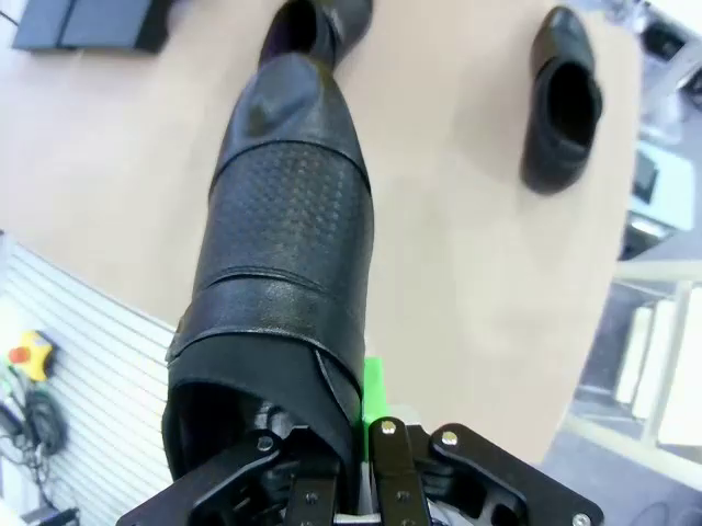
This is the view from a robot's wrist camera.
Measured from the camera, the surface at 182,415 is 11.5 centimeters away.
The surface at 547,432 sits 38.6 centimeters from the camera.
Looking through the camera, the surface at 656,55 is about 113.5 centimeters away.
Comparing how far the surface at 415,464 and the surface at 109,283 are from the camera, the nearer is the surface at 415,464.
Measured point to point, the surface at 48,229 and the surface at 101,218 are 13.0 centimeters apart.
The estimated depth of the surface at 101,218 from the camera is 48.9 centimeters.
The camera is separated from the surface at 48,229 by 50.6 centimeters.
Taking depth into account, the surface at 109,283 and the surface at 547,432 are 58.7 centimeters apart.
